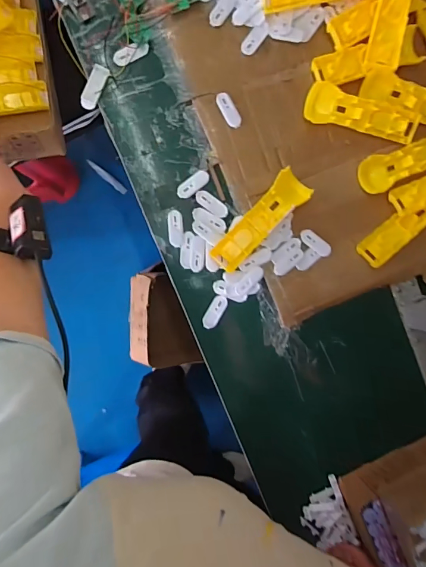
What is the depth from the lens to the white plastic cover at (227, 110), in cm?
53.0
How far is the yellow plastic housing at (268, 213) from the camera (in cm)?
53.0
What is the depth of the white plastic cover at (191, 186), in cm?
53.3
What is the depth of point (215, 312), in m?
0.542
